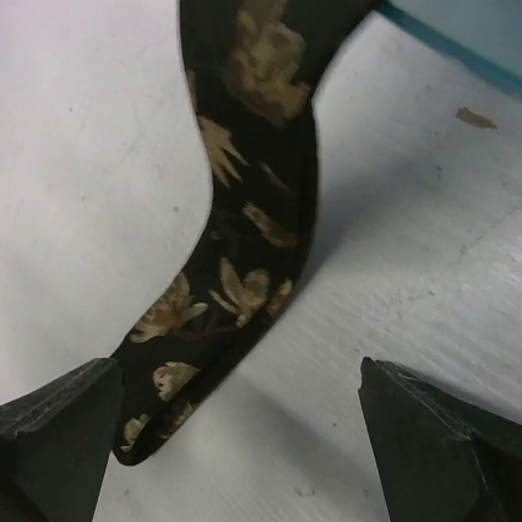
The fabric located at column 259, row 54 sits 83 millimeters from the gripper's fingertips.
